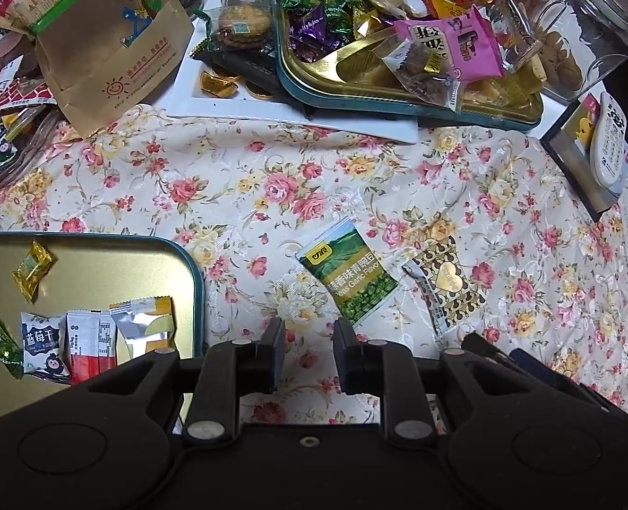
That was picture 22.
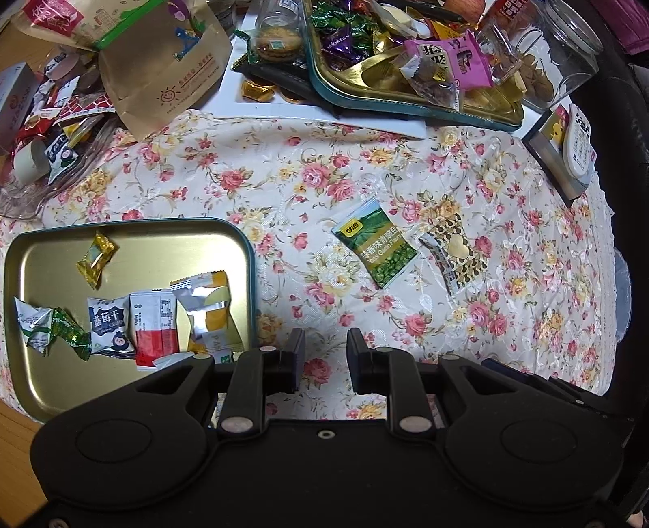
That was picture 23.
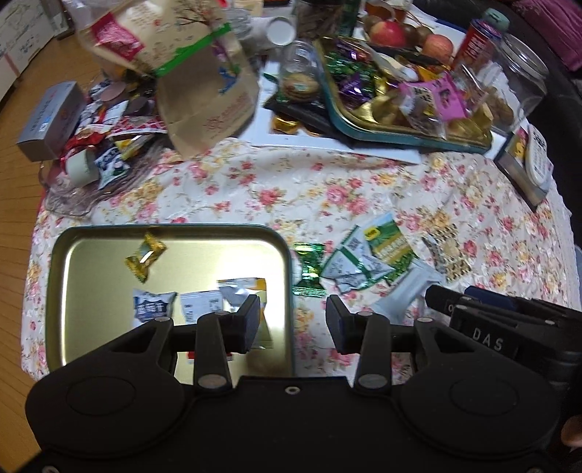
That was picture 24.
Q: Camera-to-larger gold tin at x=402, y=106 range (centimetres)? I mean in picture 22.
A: The larger gold tin at x=402, y=106 has a depth from the camera of 27.6 centimetres.
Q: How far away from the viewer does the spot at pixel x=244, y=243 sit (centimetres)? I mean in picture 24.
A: Relative to the camera, the spot at pixel x=244, y=243 sits at a depth of 30.0 centimetres.
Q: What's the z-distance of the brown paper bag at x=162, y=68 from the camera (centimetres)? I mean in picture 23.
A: The camera is separated from the brown paper bag at x=162, y=68 by 21.8 centimetres.
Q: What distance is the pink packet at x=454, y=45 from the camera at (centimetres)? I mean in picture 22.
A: The pink packet at x=454, y=45 appears at a camera distance of 25.9 centimetres.
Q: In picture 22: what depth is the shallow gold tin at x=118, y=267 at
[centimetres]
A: From the look of it, the shallow gold tin at x=118, y=267 is 26.0 centimetres from the camera.
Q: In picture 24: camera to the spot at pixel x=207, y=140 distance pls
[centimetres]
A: The distance between the lens and the spot at pixel x=207, y=140 is 32.2 centimetres.
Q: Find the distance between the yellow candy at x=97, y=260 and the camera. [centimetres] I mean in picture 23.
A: From the look of it, the yellow candy at x=97, y=260 is 23.0 centimetres from the camera.
